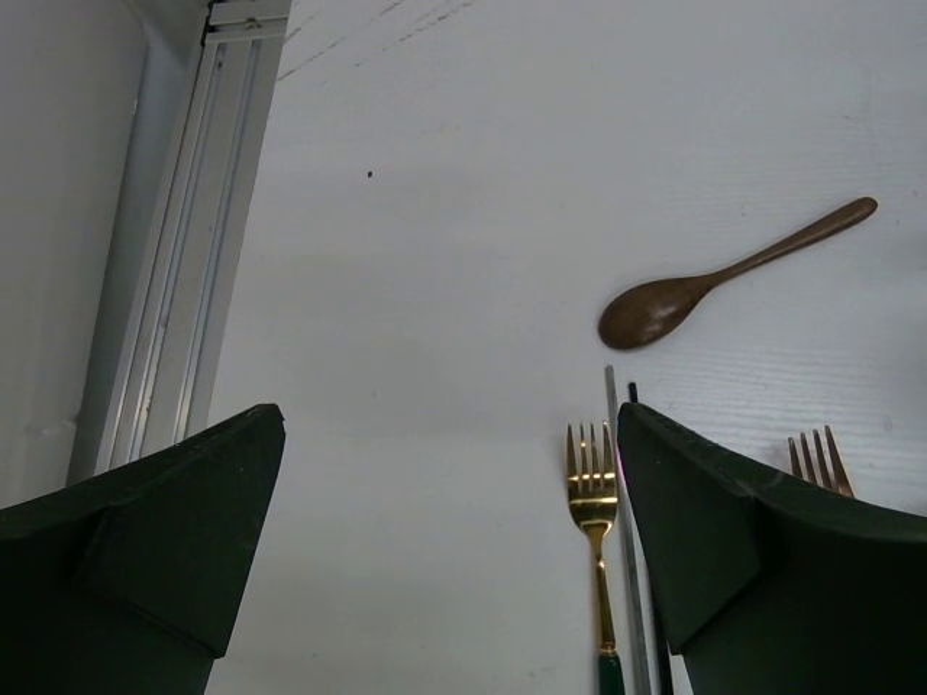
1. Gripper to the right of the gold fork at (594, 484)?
No
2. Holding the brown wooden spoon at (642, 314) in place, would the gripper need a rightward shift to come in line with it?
Yes
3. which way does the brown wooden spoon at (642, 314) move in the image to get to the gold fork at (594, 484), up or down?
Down
